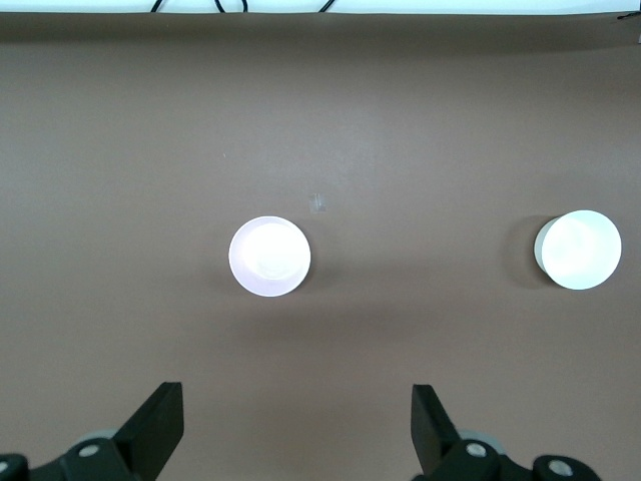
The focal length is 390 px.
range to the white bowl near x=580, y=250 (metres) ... 0.60
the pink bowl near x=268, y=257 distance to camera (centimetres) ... 61
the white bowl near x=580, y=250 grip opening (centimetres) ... 12
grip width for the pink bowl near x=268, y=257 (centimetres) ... 12
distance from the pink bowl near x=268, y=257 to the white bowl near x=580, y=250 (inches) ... 19
